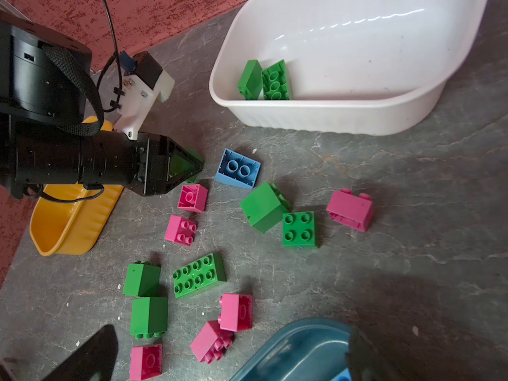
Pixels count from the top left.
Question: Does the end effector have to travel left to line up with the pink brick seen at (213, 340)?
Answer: Yes.

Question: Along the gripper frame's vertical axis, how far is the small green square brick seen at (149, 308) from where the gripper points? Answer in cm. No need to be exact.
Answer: 15 down

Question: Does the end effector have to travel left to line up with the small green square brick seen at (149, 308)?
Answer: Yes.

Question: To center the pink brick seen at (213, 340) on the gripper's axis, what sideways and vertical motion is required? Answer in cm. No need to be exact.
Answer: 1 left, 13 down

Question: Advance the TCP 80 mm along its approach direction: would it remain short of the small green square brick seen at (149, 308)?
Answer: Yes.

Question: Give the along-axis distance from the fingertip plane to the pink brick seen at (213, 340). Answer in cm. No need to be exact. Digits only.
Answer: 9

